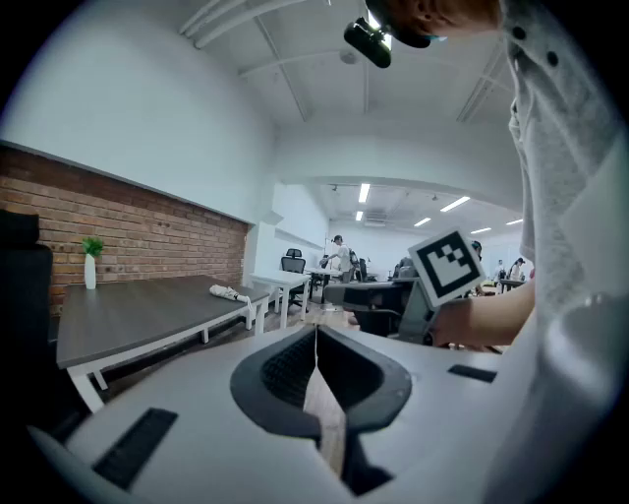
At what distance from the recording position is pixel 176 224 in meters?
1.022

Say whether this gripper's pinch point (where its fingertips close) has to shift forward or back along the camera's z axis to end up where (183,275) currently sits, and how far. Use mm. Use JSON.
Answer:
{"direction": "forward", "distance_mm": 1019}

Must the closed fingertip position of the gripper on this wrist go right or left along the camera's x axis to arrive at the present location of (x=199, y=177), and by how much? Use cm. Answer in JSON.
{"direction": "left", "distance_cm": 101.6}

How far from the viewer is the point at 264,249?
7.152 ft

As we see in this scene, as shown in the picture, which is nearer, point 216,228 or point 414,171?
point 216,228

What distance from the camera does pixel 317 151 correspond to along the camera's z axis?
77.24 inches

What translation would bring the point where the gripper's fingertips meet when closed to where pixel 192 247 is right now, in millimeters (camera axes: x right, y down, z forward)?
(-1192, -97, 1101)

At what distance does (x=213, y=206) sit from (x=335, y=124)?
84.70 inches

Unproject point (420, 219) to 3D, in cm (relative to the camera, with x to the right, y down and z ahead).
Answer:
(385.1, -119.8, 465.7)

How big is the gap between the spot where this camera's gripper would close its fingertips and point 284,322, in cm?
182.0

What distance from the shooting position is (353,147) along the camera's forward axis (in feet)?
6.065

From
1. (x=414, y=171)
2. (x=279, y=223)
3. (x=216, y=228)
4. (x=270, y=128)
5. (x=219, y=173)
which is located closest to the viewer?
(x=219, y=173)

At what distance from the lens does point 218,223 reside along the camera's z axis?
1504mm

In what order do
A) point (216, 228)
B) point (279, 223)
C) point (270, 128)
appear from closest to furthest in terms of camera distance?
point (216, 228), point (270, 128), point (279, 223)

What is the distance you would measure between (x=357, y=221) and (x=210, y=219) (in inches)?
217.86

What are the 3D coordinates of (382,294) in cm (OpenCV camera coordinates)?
(8.7, 5.4, 17.3)

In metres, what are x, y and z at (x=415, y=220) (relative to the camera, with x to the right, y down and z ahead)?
(3.801, -1.203, 4.886)

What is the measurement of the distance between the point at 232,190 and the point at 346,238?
201.73 inches

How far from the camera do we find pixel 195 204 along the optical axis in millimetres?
1114

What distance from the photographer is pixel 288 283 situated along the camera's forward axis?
5.496 ft

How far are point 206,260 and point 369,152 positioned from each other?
248.1 centimetres

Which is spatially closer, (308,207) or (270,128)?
(270,128)

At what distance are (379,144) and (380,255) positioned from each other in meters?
4.640

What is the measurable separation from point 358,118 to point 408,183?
131.7 centimetres

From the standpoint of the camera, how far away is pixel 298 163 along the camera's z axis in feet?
6.624

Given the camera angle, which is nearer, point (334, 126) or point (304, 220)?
point (334, 126)

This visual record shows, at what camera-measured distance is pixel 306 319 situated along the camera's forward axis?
250.4 centimetres
